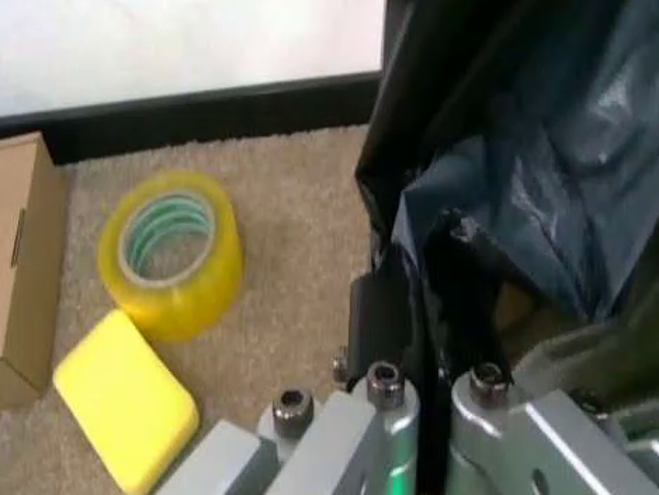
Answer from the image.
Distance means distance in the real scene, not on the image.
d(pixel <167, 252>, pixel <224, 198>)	71 millimeters
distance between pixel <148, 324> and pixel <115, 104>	204 millimeters
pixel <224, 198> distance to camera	444 millimeters
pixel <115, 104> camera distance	504 millimeters
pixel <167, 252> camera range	459 millimeters
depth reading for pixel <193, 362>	413 millimeters
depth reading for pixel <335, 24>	469 millimeters
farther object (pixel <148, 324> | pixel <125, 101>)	Pixel <125, 101>
